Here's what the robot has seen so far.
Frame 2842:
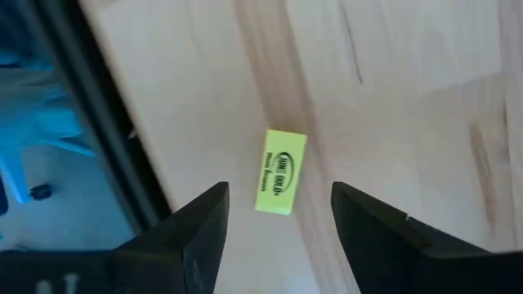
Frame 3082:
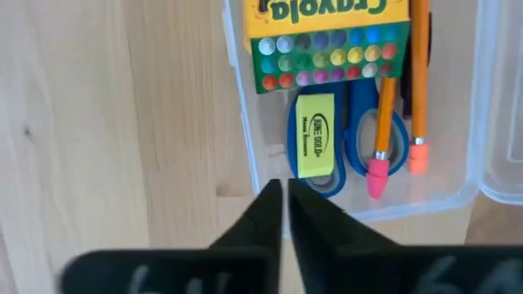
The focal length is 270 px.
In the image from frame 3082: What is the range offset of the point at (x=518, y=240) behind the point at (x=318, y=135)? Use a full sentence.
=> From the camera, the point at (x=518, y=240) is more distant than the point at (x=318, y=135) by 0.053 m.
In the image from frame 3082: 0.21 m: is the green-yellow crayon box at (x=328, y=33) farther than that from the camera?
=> No
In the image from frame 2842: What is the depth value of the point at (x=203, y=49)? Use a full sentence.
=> The distance from the camera to the point at (x=203, y=49) comes out to 0.140 m.
